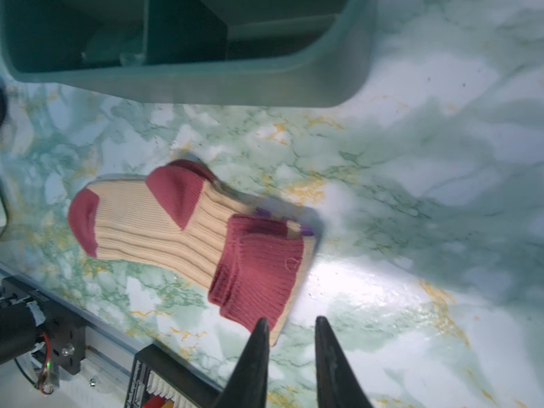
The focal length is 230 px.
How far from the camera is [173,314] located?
0.241 meters

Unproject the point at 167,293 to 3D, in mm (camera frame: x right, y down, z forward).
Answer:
(-103, 84, 242)

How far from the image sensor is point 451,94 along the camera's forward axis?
0.396ft

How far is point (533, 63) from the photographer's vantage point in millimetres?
104

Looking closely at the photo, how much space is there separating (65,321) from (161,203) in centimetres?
24.5

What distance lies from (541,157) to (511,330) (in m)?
0.088

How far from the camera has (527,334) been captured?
115 mm

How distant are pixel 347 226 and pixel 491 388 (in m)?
0.117

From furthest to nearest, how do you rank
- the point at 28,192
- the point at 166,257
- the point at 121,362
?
1. the point at 28,192
2. the point at 121,362
3. the point at 166,257

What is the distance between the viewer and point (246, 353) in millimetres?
72

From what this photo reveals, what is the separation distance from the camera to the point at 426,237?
0.133 metres

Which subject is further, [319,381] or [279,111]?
[279,111]

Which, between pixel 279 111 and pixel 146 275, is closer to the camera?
pixel 279 111

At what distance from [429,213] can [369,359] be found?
0.331 ft

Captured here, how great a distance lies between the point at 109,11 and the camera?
0.182 metres

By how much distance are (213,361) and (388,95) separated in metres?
0.250

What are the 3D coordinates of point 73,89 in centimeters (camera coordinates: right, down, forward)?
(-22.9, -12.5, 28.4)

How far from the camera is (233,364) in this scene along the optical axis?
0.211m

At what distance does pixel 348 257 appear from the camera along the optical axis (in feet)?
0.510

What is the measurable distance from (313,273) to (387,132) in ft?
0.336

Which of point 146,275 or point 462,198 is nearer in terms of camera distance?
point 462,198

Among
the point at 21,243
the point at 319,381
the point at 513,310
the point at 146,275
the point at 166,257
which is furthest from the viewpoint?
the point at 21,243

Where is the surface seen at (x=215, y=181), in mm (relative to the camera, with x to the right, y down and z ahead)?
(-46, -18, 200)
